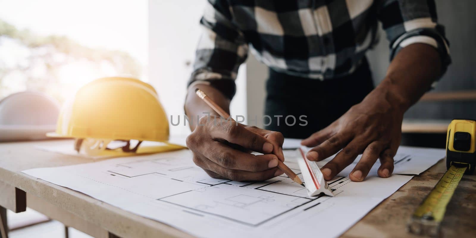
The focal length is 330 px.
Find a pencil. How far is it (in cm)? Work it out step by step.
Location: (227, 116)
Edge pixels: (195, 89), (303, 185)
Apparent size = √((303 - 195)² + (185 - 89)²) = 144 px
Actual size ≈ 16.5 cm
Distance = focal length × actual size / apparent size = 330 × 16.5 / 144 = 37.8 cm
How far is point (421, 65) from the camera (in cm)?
48.1
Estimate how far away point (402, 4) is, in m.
0.53
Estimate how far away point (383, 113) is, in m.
0.41
